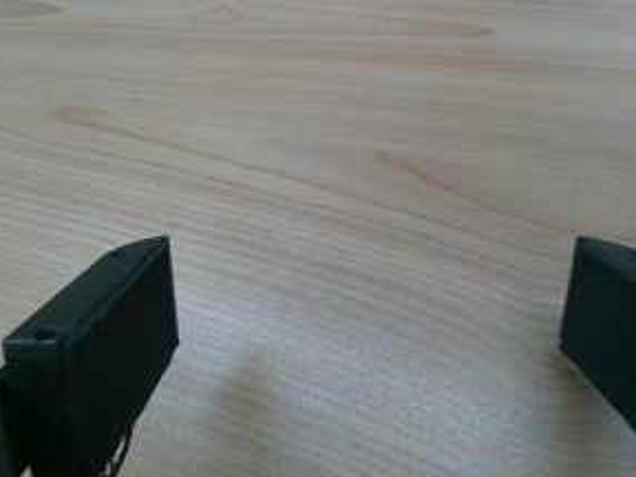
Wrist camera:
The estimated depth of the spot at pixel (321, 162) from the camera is 0.142 m.
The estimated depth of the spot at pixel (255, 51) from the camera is 0.171 m.
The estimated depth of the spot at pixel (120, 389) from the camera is 0.073 m.
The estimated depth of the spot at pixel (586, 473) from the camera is 0.094 m.
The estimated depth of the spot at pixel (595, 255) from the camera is 0.079 m.
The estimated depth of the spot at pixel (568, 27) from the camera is 0.153 m.
